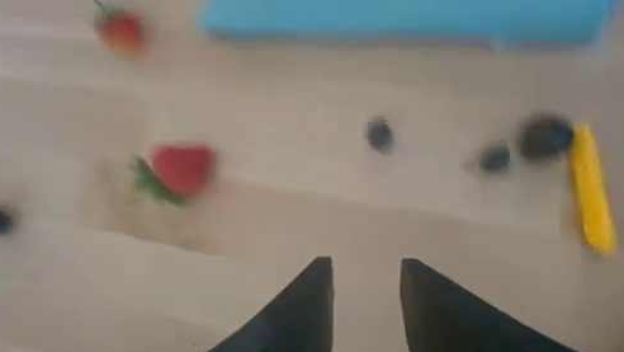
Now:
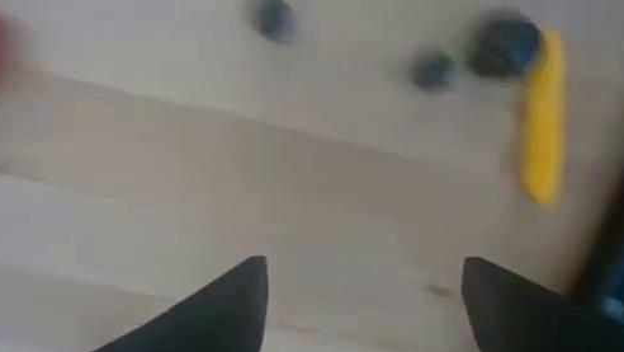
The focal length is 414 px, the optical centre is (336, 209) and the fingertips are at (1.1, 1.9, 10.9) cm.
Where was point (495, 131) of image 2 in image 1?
[552, 201]
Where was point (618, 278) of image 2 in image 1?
out of view
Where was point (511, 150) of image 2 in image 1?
[570, 215]
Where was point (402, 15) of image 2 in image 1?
[470, 124]
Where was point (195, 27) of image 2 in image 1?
[331, 145]
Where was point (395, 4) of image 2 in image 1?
[464, 117]
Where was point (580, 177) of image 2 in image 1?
out of view
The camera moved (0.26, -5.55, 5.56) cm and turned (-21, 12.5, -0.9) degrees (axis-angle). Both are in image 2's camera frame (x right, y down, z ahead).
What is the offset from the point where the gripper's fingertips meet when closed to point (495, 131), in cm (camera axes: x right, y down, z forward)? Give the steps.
Same point in image 1: (552, 201)
Lens distortion: small
With the camera's turn undone = (552, 201) rotated by (21, -12.5, 0.9) degrees = (459, 51)
Shift in y = 51 - 131 = -80 px
Pixels from centre = 51 - 209 = -158 px
Depth = (focal length * move down - pixels from centre * move ahead) / shift = (414 * (-5.55) - (-158) * 5.56) / (-80) = (-2297.7 - (-878.48)) / (-80) = -1419.22 / (-80) = 17.7 cm
Right of the camera = (x - centre x) * depth / focal length = (495 - 336) * 17.7 / 414 = 6.8 cm
Down from the camera = (y - centre y) * depth / focal length = (131 - 209) * 17.7 / 414 = -3.3 cm
Offset = (right, down, depth) - fingertips = (6.8, -3.3, 17.7) - (1.1, 1.9, 10.9) = (5.7, -5.2, 6.8) cm
Between the fingers? no
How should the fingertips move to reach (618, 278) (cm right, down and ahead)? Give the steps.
Same point in image 1: out of view, so can't triangulate
Depth by eye: about 18.2 cm
Right of the camera = (x - centre x) * depth / focal length = (618 - 336) * 18.2 / 414 = 12.4 cm
Down from the camera = (y - centre y) * depth / focal length = (278 - 209) * 18.2 / 414 = 3.0 cm
Offset = (right, down, depth) - fingertips = (12.4, 3.0, 18.2) - (1.1, 1.9, 10.9) = (11.3, 1.1, 7.3) cm
Between the fingers? no
